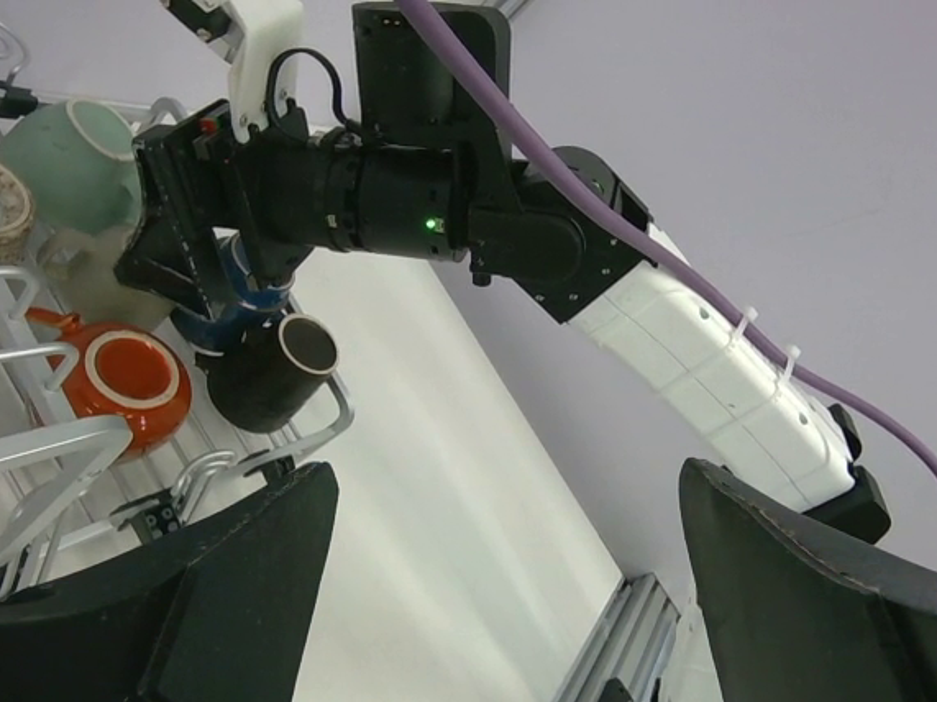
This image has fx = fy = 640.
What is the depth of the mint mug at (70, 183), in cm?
39.5
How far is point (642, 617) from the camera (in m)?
0.843
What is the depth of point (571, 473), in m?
0.931
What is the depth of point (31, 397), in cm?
22.6
